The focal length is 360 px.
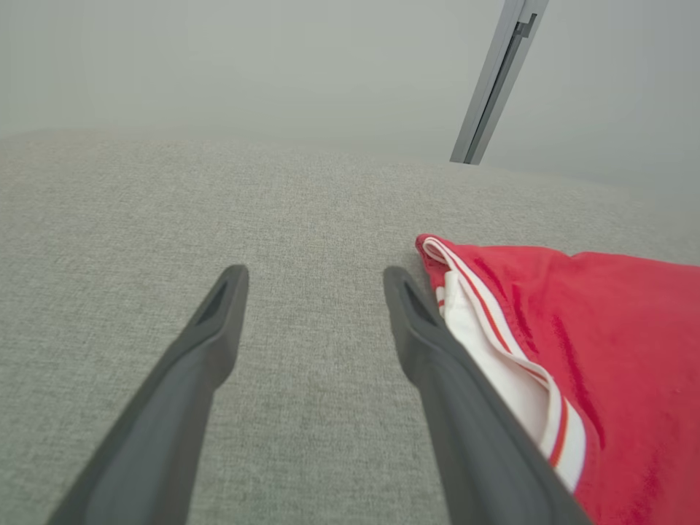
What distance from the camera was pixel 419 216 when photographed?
280 mm

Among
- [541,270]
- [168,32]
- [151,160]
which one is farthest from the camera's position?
[168,32]

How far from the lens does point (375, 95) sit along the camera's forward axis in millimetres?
622

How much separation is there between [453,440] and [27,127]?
36.42 inches

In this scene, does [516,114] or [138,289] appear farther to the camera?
[516,114]

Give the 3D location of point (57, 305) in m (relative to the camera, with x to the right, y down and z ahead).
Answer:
(-0.148, 0.022, 0.170)

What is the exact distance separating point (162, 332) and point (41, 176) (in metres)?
0.210

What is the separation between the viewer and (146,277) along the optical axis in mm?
191

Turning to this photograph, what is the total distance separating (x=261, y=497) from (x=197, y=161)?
0.279 m

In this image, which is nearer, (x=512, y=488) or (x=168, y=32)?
(x=512, y=488)

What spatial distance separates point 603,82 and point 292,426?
0.765 m

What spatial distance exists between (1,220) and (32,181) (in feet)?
0.186

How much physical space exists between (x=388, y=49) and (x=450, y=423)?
2.097 ft

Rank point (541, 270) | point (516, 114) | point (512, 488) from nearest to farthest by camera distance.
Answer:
1. point (512, 488)
2. point (541, 270)
3. point (516, 114)

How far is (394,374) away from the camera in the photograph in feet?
0.557

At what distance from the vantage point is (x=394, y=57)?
586 mm

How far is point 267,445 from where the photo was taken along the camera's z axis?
0.139 meters

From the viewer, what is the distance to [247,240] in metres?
0.228

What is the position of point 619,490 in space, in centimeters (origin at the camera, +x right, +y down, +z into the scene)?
(9.8, 8.3, 13.3)

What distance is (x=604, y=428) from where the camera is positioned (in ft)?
0.483

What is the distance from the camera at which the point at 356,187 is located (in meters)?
0.308

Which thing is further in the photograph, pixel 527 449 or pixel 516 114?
pixel 516 114

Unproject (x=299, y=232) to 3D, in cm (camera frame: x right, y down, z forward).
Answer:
(-3.5, -2.0, 24.2)
